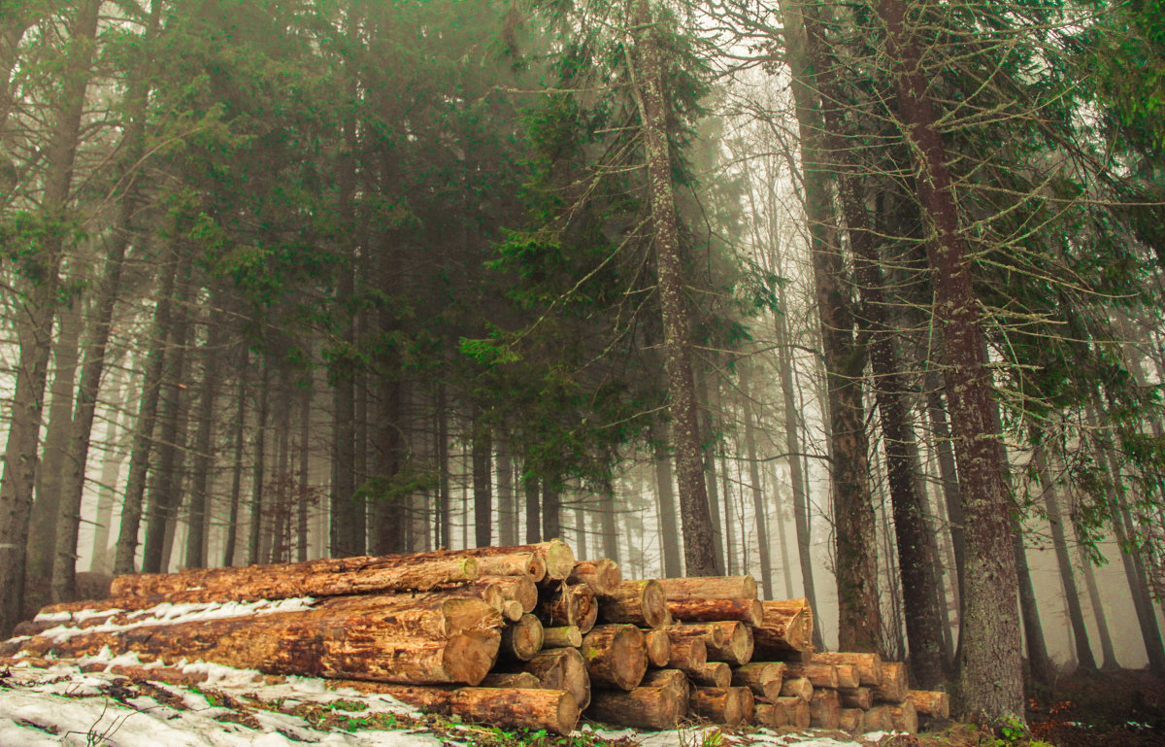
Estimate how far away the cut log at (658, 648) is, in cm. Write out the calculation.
Endpoints: (654, 628), (661, 668)
Real span ≈ 34.5 cm
Span in pixels = sqrt((661 - 654)^2 + (668 - 628)^2) = 41 px
Focal length ≈ 640 px
Distance from the camera = focal length * real span / span in pixels = 640 * 34.5 / 41 = 538.5 cm
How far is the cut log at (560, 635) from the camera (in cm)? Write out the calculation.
Endpoints: (543, 636), (582, 636)
Real span ≈ 31.4 cm
Span in pixels = 582 - 543 = 39 px
Distance from the camera = focal length * real span / span in pixels = 640 * 31.4 / 39 = 515.3 cm
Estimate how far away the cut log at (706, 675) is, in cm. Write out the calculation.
Endpoints: (685, 672), (732, 676)
Real span ≈ 40.8 cm
Span in pixels = sqrt((732 - 685)^2 + (676 - 672)^2) = 47 px
Distance from the camera = focal length * real span / span in pixels = 640 * 40.8 / 47 = 555.6 cm
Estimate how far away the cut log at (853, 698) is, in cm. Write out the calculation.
Endpoints: (839, 698), (873, 698)
Real span ≈ 34.6 cm
Span in pixels = 873 - 839 = 34 px
Distance from the camera = focal length * real span / span in pixels = 640 * 34.6 / 34 = 651.3 cm
